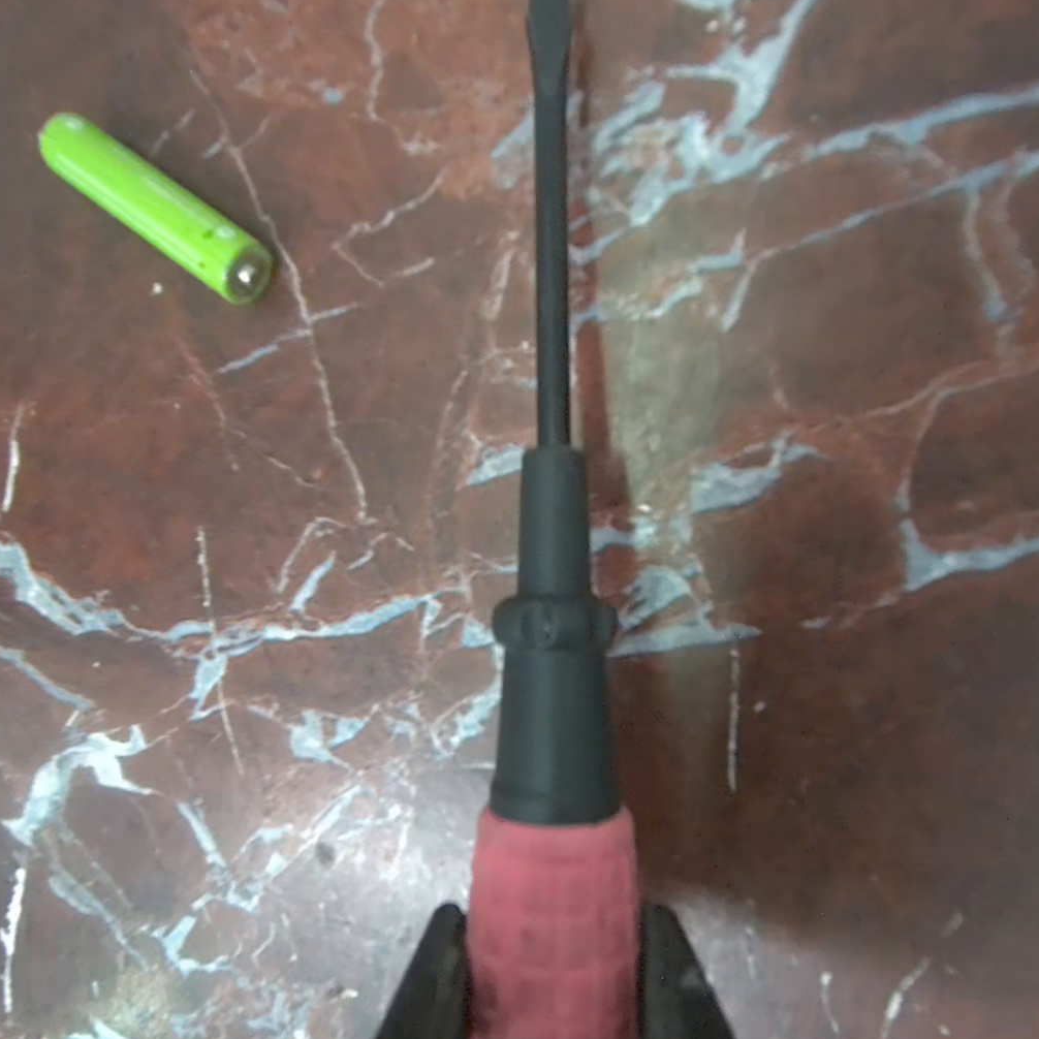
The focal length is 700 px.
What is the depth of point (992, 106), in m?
0.091
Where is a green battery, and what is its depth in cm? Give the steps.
Location: (97, 164)
Endpoints: (45, 125), (265, 287)
Size in pixels = √((265 − 45)² + (287 − 125)²) = 273 px
True size ≈ 4.7 cm
Depth = focal length × true size ÷ size in pixels = 700 × 4.7 ÷ 273 = 12.1 cm
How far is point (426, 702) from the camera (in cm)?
12.0
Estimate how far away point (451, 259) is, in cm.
11.2
